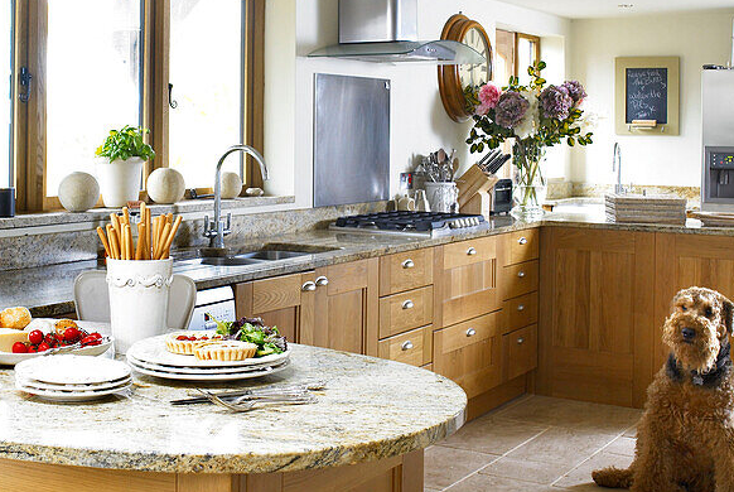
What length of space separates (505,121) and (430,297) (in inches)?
66.6

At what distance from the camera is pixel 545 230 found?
5767 millimetres

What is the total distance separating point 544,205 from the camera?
662cm

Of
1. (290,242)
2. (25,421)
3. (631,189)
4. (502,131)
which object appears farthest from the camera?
(631,189)

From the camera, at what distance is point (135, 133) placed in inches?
163

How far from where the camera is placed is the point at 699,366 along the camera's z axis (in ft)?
12.8

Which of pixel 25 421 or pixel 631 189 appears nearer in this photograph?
pixel 25 421

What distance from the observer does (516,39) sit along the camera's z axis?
7517 mm

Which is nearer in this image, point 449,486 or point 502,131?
point 449,486

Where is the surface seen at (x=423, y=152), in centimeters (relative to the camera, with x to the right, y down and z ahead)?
(30, -51, 612)

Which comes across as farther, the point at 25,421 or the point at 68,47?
the point at 68,47

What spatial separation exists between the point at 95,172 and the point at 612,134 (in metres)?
4.78

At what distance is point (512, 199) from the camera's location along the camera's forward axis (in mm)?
6880

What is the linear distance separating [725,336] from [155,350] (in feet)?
8.40

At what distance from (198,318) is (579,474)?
1.82 m

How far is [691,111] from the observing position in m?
7.86

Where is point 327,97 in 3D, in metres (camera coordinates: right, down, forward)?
(-0.19, -0.70, 5.28)

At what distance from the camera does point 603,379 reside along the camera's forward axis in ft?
18.6

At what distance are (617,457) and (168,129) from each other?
2.25 m

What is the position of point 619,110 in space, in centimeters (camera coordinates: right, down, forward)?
(176, -95, 808)

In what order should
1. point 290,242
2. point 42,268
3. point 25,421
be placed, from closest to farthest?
point 25,421 < point 42,268 < point 290,242

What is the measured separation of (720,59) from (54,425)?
6.83 meters

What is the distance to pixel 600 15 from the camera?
7909 millimetres
